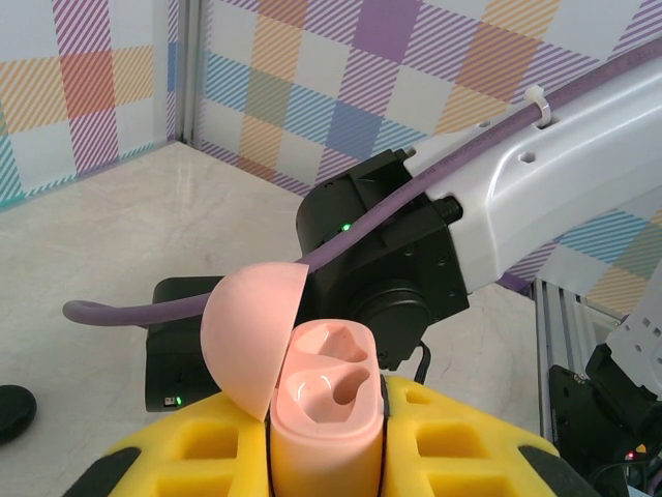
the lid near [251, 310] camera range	7 cm
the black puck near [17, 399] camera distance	33 cm
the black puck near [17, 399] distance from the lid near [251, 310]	37 cm
